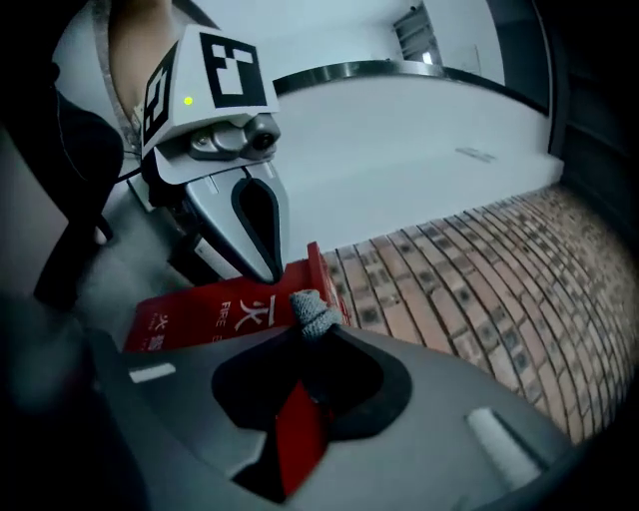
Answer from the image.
Query: Tell me if the grey cloth near <312, 311> would slide into a 1 centimeter opening without touching the sides.
Result: nope
Query: How far does the camera sit from the red fire extinguisher box near <234, 307>? Measure in centimetres.
Result: 19.9
